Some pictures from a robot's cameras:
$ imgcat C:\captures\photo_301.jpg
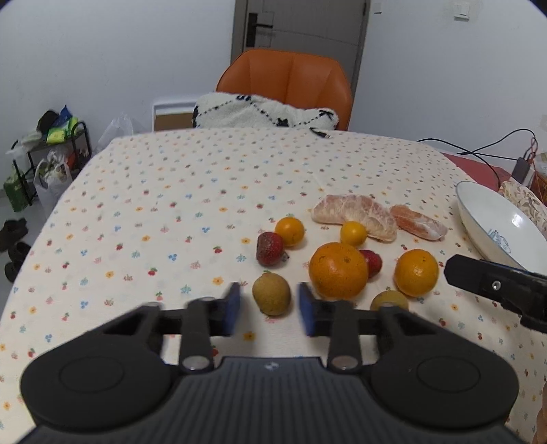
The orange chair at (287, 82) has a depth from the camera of 81.9 cm.
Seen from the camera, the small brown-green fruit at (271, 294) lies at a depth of 15.6 cm.
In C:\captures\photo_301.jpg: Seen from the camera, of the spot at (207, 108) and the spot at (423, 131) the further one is the spot at (423, 131).
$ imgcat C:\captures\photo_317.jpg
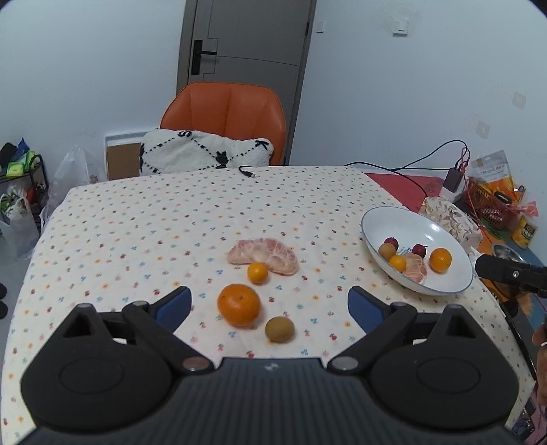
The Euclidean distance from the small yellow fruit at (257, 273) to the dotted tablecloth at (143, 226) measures 19.3 cm.
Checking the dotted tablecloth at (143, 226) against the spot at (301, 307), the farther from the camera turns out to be the dotted tablecloth at (143, 226).
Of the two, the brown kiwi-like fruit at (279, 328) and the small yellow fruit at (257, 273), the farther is the small yellow fruit.
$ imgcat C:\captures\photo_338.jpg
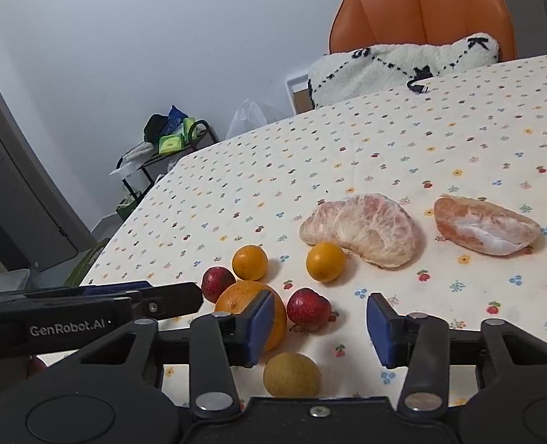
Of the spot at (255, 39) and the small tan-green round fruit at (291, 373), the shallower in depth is the small tan-green round fruit at (291, 373).
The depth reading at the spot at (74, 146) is 226.2 cm.
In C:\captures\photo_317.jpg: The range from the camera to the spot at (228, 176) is 51.7 cm.
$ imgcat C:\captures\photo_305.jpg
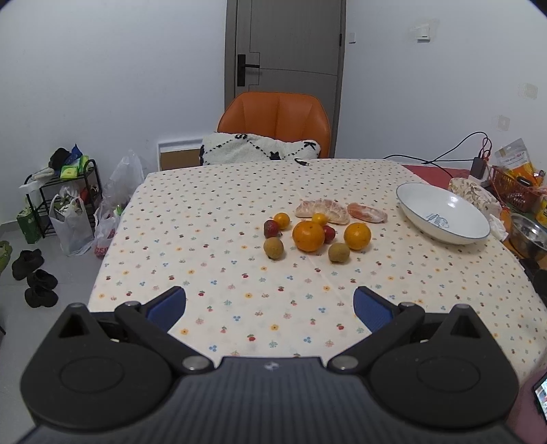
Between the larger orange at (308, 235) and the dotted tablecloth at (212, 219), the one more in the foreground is the larger orange.
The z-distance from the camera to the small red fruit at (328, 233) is 34.7 cm.
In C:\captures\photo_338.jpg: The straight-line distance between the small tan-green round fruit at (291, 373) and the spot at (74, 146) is 263.6 cm.
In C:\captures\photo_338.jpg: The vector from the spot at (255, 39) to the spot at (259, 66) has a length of 14.0 cm.
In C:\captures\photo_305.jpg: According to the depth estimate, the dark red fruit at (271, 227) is 35.0 cm from the camera.
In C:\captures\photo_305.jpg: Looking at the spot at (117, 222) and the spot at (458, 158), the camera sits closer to the spot at (458, 158).
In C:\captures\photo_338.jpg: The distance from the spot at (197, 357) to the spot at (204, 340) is 0.9 cm.
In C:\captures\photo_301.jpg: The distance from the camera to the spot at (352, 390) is 4.9 cm.
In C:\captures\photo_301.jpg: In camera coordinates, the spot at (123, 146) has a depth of 35.6 cm.
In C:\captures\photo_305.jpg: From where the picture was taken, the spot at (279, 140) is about 106.5 cm away.
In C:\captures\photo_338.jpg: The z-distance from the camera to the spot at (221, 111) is 185.3 cm.
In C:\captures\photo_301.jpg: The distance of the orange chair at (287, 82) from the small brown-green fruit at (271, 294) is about 87.9 cm.
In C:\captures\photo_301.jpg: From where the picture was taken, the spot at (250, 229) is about 22.9 cm away.
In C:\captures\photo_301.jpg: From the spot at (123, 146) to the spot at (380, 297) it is 41.6 cm.
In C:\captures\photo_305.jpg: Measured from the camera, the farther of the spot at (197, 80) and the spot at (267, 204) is the spot at (197, 80).
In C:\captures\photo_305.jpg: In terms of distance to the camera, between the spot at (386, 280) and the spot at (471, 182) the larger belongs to the spot at (471, 182).
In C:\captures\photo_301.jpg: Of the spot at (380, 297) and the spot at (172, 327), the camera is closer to the spot at (172, 327).
